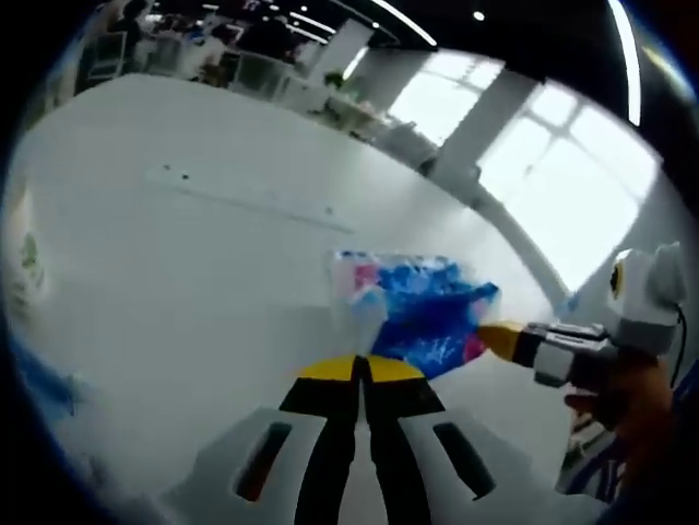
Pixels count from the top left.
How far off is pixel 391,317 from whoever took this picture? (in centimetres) 12.8cm
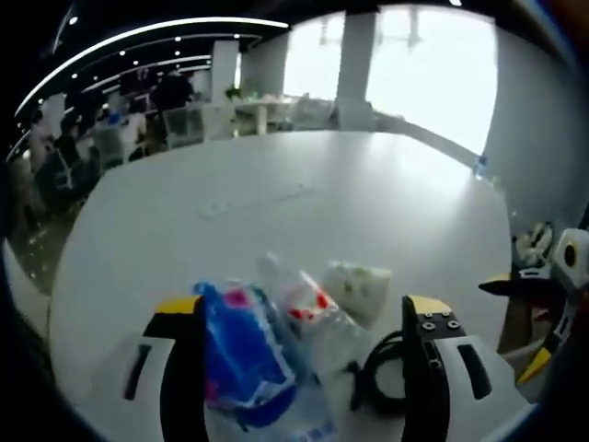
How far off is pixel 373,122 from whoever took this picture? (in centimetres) 150.4cm
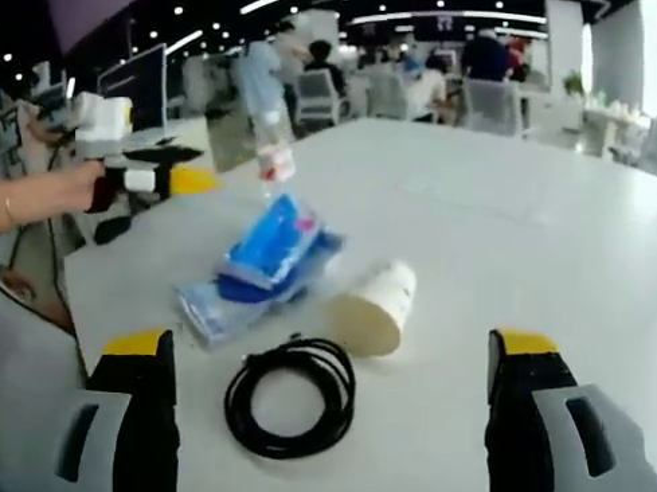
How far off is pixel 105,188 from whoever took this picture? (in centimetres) 25.3cm
